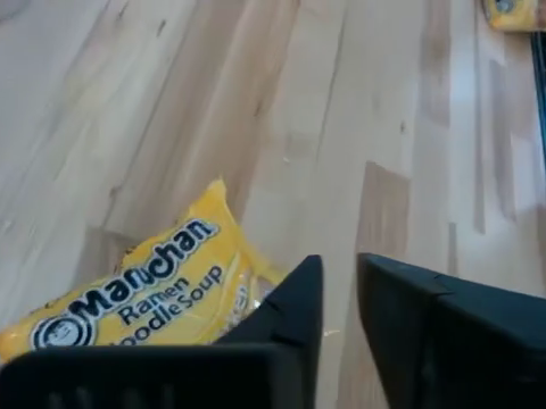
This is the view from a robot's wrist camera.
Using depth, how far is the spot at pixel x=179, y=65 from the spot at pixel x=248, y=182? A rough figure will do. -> 99 mm
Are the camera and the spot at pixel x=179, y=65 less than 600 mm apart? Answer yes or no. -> Yes
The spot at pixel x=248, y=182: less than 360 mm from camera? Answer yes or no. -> Yes
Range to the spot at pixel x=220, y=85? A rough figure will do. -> 277 mm
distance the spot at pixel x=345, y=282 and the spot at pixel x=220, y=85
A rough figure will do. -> 170 mm
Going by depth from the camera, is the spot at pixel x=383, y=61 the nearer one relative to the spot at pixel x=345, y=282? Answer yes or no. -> No
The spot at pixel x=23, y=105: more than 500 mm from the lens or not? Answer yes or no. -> No
